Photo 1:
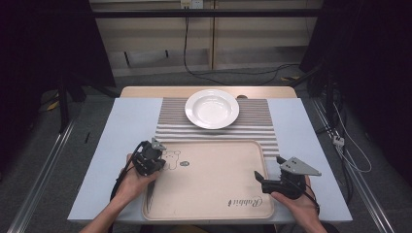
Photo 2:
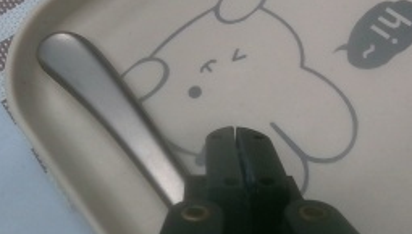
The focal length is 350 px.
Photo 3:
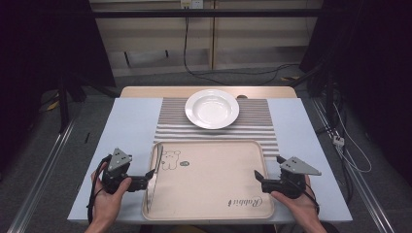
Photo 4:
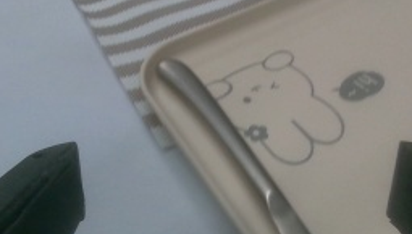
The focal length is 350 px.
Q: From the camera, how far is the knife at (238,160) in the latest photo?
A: 17.8 cm.
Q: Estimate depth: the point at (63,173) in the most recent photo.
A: 8.1 cm.
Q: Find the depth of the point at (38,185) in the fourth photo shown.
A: 7.2 cm.
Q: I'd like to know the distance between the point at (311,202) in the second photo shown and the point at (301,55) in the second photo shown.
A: 6.7 cm.
